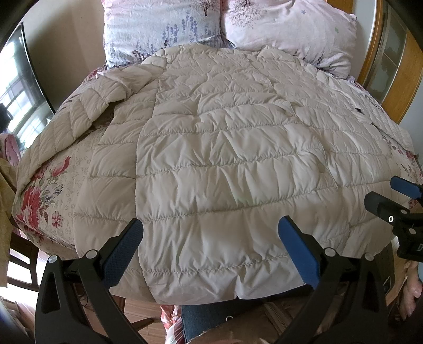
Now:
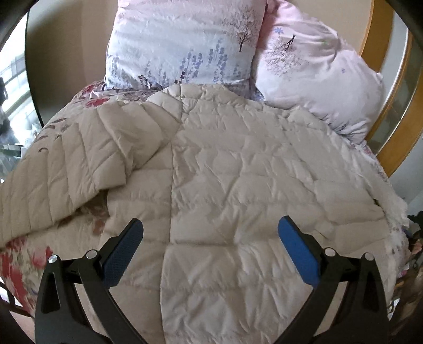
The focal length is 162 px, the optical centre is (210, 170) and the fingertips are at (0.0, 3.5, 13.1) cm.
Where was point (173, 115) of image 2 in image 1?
[160, 66]
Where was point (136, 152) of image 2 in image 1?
[134, 84]
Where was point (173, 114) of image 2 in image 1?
[160, 66]
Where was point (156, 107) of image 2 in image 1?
[148, 65]
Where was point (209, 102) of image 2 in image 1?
[186, 54]
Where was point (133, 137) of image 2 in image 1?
[131, 79]
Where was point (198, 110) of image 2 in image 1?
[178, 60]
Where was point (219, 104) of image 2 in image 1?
[194, 54]
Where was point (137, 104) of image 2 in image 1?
[133, 66]
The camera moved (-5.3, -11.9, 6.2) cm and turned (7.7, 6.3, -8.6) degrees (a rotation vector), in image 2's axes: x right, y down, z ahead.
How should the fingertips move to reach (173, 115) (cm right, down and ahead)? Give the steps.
In image 1: (160, 66)
Lens distortion: too large to triangulate
Depth by eye ≈ 25.0 cm
Right of the camera ≈ -6.1 cm
Down from the camera ≈ -9.0 cm
Offset = (right, down, depth) − fingertips = (-6.1, -9.0, 25.0) − (0.0, 3.5, 13.1) = (-6.1, -12.5, 11.9) cm
Is that point where the fingertips would close? no
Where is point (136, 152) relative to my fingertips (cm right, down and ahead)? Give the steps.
In image 1: (134, 84)
Lens distortion: too large to triangulate
Depth by eye ≈ 17.7 cm
Right of the camera ≈ -8.8 cm
Down from the camera ≈ -2.2 cm
Offset = (right, down, depth) − fingertips = (-8.8, -2.2, 17.7) − (0.0, 3.5, 13.1) = (-8.8, -5.7, 4.6) cm
Is that point where the fingertips would close? no
